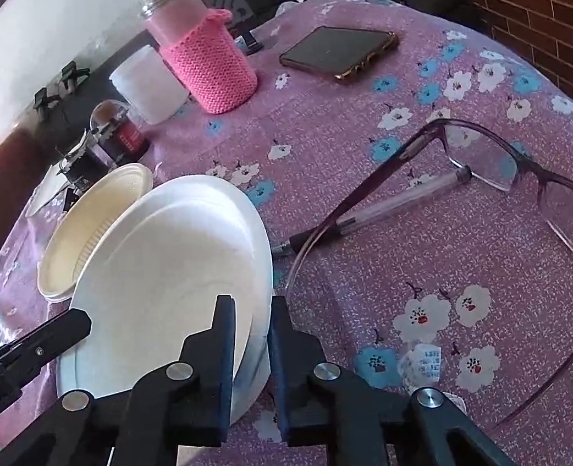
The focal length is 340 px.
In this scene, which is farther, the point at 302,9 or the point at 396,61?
the point at 302,9

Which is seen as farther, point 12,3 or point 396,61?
point 12,3

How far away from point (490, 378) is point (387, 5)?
0.382m

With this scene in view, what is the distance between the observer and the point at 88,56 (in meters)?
1.375

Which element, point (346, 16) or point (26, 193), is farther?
point (26, 193)

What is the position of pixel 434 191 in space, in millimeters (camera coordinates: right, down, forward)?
(85, -23, 178)

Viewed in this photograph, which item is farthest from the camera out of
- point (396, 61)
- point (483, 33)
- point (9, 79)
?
point (9, 79)

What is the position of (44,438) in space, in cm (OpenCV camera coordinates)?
(-5.0, 4.6, 4.9)

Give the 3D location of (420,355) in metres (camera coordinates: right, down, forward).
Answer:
(0.054, 0.048, 0.120)

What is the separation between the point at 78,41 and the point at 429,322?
6.317ft

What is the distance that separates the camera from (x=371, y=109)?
9.88 inches

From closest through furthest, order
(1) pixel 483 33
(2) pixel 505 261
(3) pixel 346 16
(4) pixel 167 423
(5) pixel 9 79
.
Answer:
(4) pixel 167 423 < (2) pixel 505 261 < (3) pixel 346 16 < (1) pixel 483 33 < (5) pixel 9 79

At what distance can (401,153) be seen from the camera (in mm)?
176

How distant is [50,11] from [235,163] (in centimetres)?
178.7

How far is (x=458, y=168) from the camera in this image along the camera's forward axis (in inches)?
6.99

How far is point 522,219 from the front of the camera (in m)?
0.141

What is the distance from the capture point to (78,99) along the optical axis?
1341 millimetres

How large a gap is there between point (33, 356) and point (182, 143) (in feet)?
0.965

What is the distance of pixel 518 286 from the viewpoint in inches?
4.94

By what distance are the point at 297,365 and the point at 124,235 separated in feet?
0.483

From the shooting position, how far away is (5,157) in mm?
1331

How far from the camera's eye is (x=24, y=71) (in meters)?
1.311

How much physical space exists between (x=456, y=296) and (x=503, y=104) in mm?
124
